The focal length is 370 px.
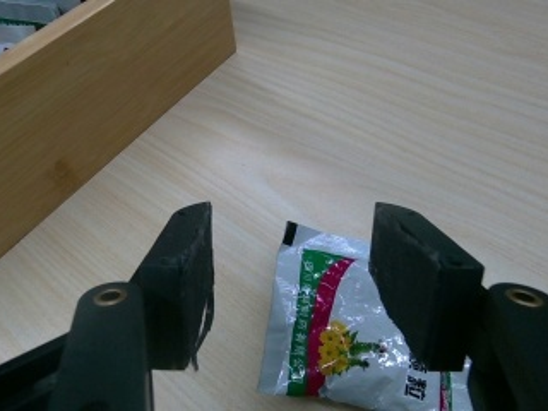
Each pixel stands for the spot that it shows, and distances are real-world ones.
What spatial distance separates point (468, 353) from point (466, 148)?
0.161 meters

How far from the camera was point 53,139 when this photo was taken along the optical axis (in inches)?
6.99

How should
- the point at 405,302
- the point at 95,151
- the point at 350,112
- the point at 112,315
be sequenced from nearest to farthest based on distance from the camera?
the point at 112,315, the point at 405,302, the point at 95,151, the point at 350,112

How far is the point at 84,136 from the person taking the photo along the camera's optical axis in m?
0.191

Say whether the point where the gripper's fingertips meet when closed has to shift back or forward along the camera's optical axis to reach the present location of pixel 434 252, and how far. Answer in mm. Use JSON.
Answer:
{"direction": "back", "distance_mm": 39}

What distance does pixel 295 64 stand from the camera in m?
0.254

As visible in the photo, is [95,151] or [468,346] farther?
[95,151]

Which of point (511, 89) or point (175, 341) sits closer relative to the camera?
point (175, 341)

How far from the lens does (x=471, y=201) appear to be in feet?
0.617

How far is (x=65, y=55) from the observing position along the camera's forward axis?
0.164 meters

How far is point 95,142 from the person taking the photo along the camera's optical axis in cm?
19.9

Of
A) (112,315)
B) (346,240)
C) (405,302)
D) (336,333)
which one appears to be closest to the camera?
(112,315)

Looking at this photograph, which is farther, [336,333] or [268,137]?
[268,137]

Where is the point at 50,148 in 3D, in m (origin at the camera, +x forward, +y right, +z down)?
(0.178, -0.110, -0.028)

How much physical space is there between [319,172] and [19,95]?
0.145 m

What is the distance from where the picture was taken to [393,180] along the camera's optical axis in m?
0.197

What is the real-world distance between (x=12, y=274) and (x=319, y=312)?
0.489 feet

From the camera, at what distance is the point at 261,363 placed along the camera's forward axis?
149 millimetres

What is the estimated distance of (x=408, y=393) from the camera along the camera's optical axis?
0.136 meters

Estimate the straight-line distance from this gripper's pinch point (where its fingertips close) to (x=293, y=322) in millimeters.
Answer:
55

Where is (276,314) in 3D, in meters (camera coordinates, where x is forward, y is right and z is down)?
(0.154, 0.001, 0.045)

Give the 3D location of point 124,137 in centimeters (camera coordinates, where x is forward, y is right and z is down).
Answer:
(21.4, -8.8, -4.0)

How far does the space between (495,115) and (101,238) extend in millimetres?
229

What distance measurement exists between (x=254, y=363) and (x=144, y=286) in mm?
96

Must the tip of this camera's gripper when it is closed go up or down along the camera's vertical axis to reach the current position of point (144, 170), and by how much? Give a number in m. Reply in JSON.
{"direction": "up", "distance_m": 0.026}

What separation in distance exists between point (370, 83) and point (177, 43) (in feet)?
0.400

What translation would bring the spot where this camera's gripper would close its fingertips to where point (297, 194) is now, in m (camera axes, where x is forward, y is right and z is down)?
(0.083, 0.007, -0.012)
